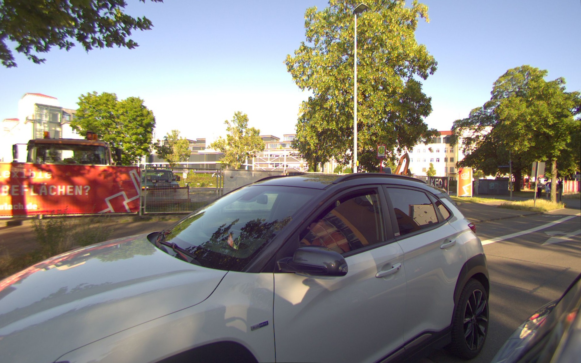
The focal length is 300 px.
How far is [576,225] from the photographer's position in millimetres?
11193

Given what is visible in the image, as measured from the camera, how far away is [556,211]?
17443 millimetres

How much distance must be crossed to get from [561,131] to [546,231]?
51.0ft

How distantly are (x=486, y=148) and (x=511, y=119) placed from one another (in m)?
24.7

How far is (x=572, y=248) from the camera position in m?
7.06

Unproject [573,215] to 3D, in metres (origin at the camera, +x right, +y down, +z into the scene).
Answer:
(14.29, 1.80, 14.94)

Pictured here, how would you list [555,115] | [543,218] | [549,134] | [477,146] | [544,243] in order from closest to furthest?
1. [544,243]
2. [543,218]
3. [555,115]
4. [549,134]
5. [477,146]

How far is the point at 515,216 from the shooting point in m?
14.3

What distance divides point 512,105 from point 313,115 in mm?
14606

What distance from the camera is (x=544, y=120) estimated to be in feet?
65.1

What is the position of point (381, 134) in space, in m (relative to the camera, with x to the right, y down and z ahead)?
(4.73, -2.10, 14.95)

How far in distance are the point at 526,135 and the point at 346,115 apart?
15509 mm

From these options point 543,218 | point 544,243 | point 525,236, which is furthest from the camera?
point 543,218

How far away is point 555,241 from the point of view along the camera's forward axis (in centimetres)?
792

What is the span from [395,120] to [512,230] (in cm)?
952

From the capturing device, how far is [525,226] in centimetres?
1077

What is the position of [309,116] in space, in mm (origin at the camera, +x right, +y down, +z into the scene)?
(1362, -3557, 17867)

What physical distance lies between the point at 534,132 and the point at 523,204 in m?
6.70

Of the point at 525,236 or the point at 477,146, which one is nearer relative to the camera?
the point at 525,236

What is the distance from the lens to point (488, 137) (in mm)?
39006

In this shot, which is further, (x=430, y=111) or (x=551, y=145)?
(x=551, y=145)

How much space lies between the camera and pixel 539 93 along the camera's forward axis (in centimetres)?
2074

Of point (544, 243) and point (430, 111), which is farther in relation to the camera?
point (430, 111)
